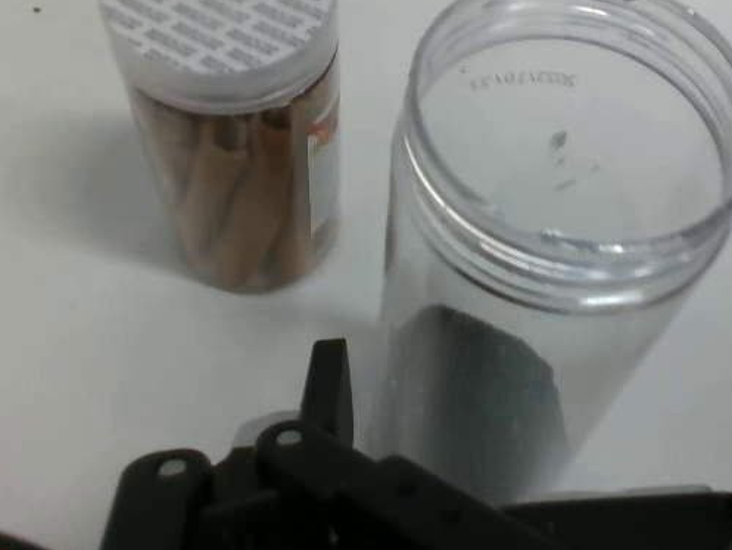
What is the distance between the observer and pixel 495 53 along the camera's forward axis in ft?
0.53

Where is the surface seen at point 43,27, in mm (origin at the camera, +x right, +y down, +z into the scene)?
(-138, -107, 389)

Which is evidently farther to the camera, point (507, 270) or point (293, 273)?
point (293, 273)

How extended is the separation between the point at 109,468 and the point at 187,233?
0.08m

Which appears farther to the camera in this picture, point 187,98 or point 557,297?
point 187,98

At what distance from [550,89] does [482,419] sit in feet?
0.28

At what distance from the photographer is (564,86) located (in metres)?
0.16

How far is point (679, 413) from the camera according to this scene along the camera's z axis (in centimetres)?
31.0

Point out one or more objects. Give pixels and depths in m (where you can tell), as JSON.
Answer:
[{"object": "jar", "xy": [576, 236]}, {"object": "silver lid", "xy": [220, 0], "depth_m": 0.238}]

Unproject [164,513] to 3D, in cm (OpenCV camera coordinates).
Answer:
(-2.6, 3.1, 11.8)

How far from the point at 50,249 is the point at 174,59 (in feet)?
0.44

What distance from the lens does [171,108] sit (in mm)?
243

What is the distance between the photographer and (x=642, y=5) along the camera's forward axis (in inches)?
6.35

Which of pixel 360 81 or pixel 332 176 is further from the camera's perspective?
pixel 360 81

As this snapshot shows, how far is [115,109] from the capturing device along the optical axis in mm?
369

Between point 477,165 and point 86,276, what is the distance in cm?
21.2

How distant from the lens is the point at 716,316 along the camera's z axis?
0.33 m

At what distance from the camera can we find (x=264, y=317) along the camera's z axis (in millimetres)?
325
